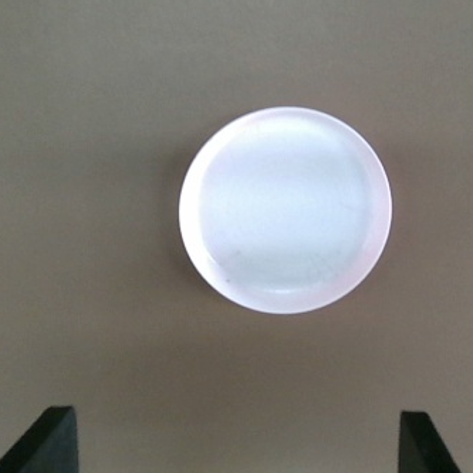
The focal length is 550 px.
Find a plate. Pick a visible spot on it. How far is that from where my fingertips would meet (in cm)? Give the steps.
Where the fingertips would meet: pixel (242, 424), depth: about 16.4 cm
Plate: pixel (286, 199), depth: about 49.1 cm
Ahead = object depth - fingertip depth = 49.1 - 16.4 = 32.7 cm
Right of the fingertips: about 1.7 cm
Down from the fingertips: about -8.1 cm
Total distance = sqrt(ahead^2 + right^2 + down^2) = sqrt(32.7^2 + 1.7^2 + (-8.1)^2) = 33.7 cm
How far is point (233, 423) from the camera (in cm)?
55.0
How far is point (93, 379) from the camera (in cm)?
52.6
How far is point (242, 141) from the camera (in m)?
0.472
